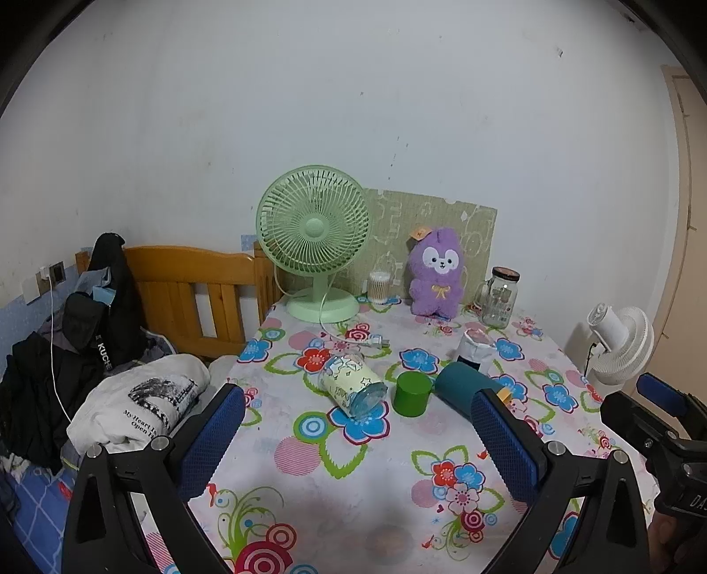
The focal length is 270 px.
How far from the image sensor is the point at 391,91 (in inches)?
20.15

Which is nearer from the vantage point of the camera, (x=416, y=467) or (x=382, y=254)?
(x=416, y=467)

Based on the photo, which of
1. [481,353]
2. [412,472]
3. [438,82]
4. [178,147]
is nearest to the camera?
[412,472]

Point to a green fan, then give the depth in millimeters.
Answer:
(316, 240), 471 millimeters

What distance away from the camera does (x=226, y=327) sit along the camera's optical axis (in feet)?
2.52

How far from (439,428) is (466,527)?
0.504 ft

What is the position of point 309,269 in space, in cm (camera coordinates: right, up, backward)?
(-8.9, 7.4, -51.7)

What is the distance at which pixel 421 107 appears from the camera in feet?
1.73

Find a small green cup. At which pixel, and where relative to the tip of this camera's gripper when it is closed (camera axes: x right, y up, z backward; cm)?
[413,392], offset (7.6, -7.6, -20.9)

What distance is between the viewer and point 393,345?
1.725 feet

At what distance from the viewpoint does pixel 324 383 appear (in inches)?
14.25

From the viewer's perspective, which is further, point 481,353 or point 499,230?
point 499,230

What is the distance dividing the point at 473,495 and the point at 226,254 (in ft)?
2.44

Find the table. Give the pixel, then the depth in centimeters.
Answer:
(376, 485), 25.4 centimeters

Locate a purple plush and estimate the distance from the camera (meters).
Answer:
[437,274], 0.614 meters

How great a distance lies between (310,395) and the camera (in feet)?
1.26

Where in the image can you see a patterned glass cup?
[351, 387]

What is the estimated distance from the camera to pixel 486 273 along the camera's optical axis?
706 mm

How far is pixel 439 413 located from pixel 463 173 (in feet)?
1.88

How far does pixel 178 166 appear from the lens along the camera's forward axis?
58.9cm

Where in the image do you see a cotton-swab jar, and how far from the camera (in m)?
[379,287], 0.686 m

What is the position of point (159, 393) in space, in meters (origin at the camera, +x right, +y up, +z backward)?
(-0.398, -0.174, -0.426)

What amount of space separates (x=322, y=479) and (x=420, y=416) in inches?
6.57
